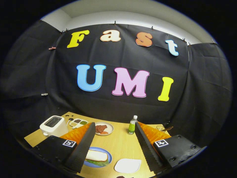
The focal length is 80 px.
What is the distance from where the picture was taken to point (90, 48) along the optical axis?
0.749 metres

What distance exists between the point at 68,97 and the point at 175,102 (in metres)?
1.269

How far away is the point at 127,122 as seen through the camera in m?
0.821

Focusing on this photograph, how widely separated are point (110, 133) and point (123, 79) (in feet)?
1.818

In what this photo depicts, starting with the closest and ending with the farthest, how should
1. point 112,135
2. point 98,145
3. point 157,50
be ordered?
point 98,145 < point 112,135 < point 157,50

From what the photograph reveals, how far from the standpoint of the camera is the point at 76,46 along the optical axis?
75.2cm

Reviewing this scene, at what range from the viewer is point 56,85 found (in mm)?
832

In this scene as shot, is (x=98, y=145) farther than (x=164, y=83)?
No

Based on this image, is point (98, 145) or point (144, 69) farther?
point (144, 69)

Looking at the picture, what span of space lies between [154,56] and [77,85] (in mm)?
885

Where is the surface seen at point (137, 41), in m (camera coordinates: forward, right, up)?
(0.724, 0.210, 0.594)

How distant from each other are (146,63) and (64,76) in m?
0.915

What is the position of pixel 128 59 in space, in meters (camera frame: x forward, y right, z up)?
(0.743, 0.101, 0.326)

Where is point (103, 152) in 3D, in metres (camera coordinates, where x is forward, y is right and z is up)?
(0.337, -0.092, -0.437)

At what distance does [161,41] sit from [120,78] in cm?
72.9

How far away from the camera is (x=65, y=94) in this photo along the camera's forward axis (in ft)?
2.729

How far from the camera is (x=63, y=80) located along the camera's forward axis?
81.2 cm

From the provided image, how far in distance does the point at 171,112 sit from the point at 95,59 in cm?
110.5

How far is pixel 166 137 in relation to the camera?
0.248 ft

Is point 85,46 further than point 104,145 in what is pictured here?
Yes

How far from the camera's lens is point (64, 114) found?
0.721m

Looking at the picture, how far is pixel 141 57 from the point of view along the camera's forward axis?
28.89 inches

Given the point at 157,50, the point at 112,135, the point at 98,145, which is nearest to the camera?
the point at 98,145
